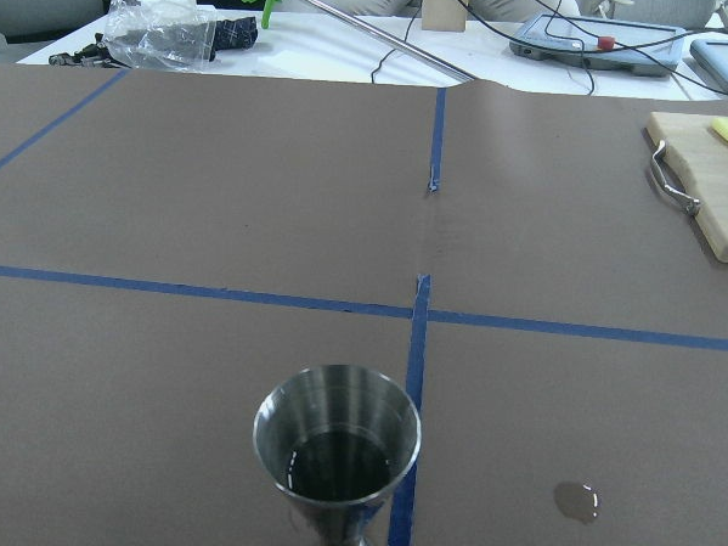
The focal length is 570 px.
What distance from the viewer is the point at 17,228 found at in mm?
446

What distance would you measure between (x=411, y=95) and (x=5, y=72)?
523 mm

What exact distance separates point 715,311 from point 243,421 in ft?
1.011

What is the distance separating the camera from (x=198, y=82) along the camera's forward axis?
695 millimetres

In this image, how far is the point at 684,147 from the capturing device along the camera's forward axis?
0.521 meters

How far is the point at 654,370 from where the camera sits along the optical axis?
1.090 feet

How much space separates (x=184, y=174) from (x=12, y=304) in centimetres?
19.2

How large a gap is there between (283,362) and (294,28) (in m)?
1.054

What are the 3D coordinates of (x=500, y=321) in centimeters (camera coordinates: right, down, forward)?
(8.8, 3.1, 36.5)

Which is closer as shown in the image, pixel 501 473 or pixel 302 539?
pixel 302 539

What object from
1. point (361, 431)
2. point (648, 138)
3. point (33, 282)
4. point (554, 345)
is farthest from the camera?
point (648, 138)

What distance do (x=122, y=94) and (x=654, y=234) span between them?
0.583m

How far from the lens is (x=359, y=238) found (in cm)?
43.7

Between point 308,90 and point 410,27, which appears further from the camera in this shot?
point 410,27

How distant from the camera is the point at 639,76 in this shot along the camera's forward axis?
39.77 inches

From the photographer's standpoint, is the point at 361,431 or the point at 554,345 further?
the point at 554,345

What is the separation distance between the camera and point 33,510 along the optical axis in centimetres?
26.2

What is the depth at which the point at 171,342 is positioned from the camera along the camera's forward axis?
13.71 inches

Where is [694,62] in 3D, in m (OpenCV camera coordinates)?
(0.618, -0.393, 1.060)

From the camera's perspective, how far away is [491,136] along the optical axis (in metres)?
0.577

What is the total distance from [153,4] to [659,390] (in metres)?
1.159

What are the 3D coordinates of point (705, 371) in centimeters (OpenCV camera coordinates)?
(20.0, 5.8, 33.2)

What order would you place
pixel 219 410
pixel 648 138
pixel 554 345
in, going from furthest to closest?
pixel 648 138 → pixel 554 345 → pixel 219 410
